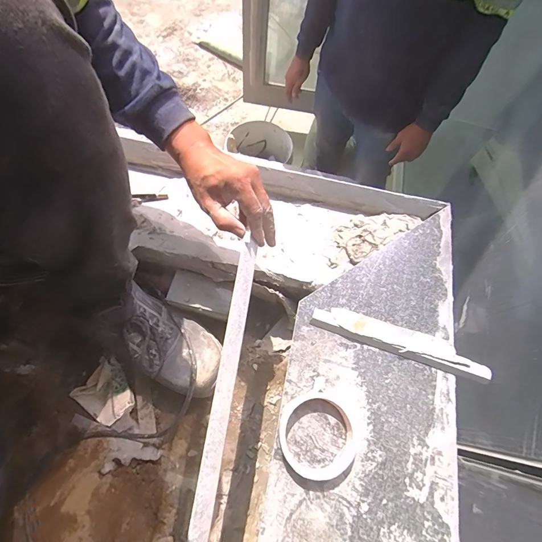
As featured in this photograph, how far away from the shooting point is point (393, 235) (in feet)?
1.679

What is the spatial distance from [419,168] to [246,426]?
1294 millimetres

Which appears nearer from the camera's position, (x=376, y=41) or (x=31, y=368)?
(x=31, y=368)

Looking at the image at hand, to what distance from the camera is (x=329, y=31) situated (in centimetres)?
95.0

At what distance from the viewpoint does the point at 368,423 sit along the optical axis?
0.384 meters

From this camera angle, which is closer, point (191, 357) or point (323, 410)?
point (323, 410)

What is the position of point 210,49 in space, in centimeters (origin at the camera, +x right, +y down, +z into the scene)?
(-43.0, -157.2, 224.5)

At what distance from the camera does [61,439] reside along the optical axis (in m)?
0.485

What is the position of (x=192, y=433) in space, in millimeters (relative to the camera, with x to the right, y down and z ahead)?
(-124, 255, 496)

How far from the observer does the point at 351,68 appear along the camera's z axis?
979 mm

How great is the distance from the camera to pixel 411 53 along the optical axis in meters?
0.814

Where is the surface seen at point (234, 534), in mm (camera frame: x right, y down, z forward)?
(-50, 361, 434)

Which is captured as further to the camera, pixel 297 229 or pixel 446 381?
pixel 297 229

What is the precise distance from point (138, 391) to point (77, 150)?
0.445 metres

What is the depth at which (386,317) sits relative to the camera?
0.434 metres

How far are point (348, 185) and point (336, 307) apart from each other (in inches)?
8.21

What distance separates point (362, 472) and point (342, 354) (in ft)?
0.436

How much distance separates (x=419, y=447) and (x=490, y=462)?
386mm

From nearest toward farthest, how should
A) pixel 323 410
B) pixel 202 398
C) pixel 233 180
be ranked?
pixel 233 180 < pixel 323 410 < pixel 202 398

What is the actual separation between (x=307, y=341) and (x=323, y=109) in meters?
1.005

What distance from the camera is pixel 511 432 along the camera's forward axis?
1.929 ft

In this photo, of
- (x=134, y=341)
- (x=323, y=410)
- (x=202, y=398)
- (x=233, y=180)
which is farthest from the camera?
(x=202, y=398)

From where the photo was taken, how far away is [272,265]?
0.492 m
